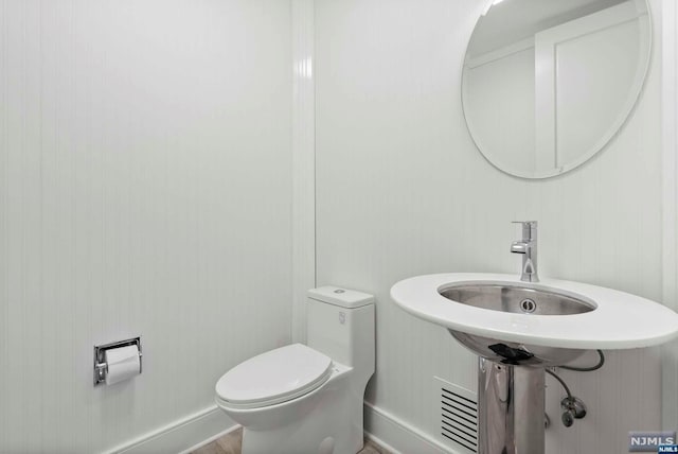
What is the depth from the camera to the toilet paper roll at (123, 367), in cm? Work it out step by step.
Opposite edges: (123, 346), (122, 381)
True size across the view ≈ 13.2 cm
Apparent size = √((123 - 122)² + (381 - 346)²) = 35 px
Focal length ≈ 320 px
Distance from the camera = focal length · true size / apparent size = 320 · 13.2 / 35 = 120.7 cm
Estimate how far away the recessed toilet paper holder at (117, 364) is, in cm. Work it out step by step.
Opposite edges: (117, 341), (117, 383)
True size across the view ≈ 16.1 cm
Apparent size = 383 - 341 = 42 px
Distance from the camera = focal length · true size / apparent size = 320 · 16.1 / 42 = 122.7 cm
